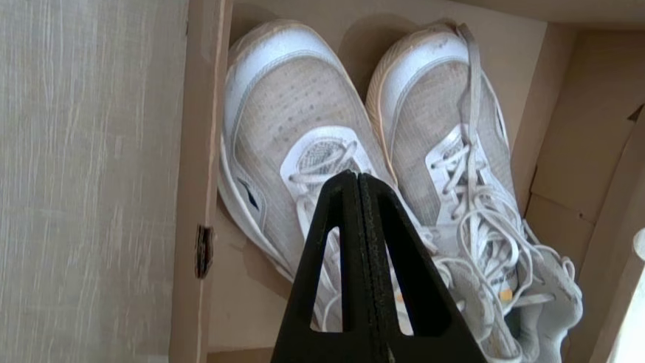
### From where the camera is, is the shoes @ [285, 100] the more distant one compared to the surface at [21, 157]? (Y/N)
N

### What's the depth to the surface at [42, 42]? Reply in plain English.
Somewhere near 11.4 in.

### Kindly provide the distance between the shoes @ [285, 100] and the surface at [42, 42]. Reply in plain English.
6.4 in

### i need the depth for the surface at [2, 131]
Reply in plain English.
The camera is 11.6 in from the surface at [2, 131].

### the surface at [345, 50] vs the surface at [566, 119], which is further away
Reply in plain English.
The surface at [566, 119] is farther.

